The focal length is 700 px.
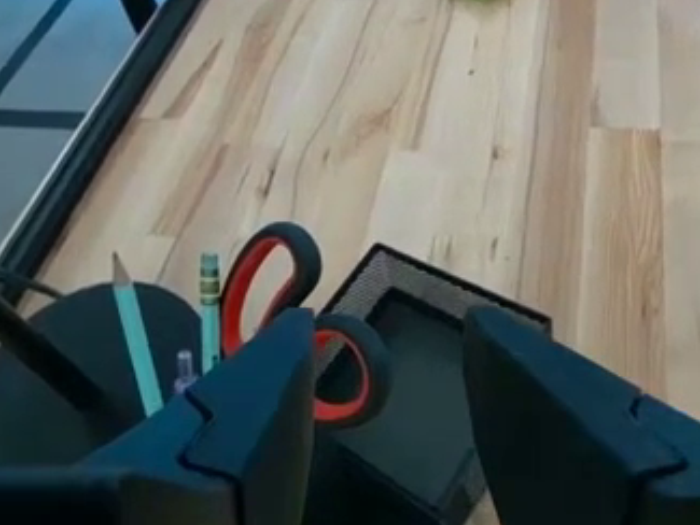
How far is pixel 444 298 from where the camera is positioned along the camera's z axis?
38.6cm

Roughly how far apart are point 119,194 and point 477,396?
458 mm

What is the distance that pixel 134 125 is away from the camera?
55.8 cm

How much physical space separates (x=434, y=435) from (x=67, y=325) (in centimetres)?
22.3

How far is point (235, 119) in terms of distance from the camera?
54.0 centimetres

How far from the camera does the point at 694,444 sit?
0.065 meters

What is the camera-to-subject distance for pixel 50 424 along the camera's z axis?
1.230 ft

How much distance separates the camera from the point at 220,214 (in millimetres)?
482

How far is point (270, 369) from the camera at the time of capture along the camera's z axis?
0.082 m

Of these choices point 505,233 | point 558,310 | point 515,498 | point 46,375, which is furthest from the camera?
point 505,233

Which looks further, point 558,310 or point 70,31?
point 70,31

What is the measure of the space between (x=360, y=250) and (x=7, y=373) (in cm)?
22.0

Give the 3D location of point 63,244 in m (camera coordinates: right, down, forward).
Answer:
(-0.206, -0.013, 0.494)

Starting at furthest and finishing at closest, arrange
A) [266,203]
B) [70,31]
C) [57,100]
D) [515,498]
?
1. [70,31]
2. [57,100]
3. [266,203]
4. [515,498]

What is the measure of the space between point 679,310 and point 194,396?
357 millimetres

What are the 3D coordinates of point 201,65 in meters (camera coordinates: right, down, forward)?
(-0.129, -0.170, 0.590)

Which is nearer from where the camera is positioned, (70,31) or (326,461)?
(326,461)

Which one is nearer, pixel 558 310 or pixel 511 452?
pixel 511 452

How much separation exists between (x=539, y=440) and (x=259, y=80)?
52.1 cm

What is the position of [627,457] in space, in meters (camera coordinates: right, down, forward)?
(0.024, 0.017, 0.063)

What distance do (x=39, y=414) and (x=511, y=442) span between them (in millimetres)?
353

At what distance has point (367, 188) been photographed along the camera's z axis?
470 millimetres

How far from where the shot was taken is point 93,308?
1.373 ft
